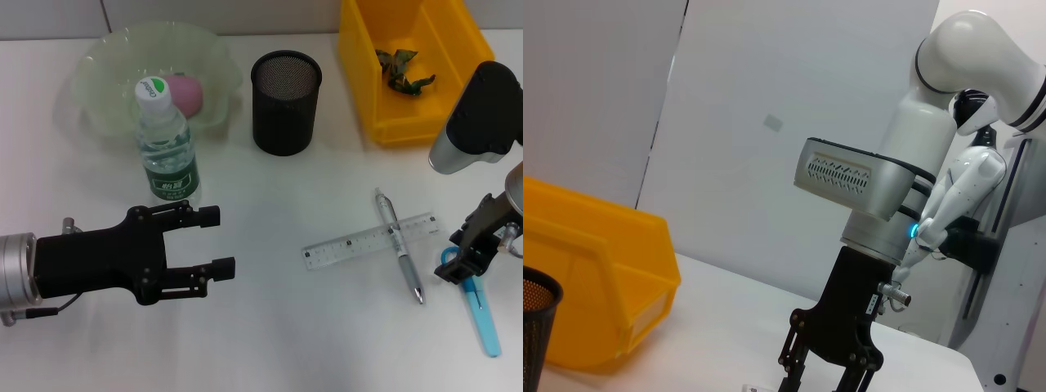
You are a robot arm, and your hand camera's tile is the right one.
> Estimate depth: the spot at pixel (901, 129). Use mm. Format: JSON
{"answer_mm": 481}
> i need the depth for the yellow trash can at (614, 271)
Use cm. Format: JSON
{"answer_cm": 41}
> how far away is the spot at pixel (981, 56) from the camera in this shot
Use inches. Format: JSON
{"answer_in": 18}
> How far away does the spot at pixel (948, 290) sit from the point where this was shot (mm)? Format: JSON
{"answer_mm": 2127}
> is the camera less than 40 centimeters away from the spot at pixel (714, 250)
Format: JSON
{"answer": false}
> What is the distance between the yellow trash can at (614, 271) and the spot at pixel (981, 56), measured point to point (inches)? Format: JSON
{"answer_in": 15}
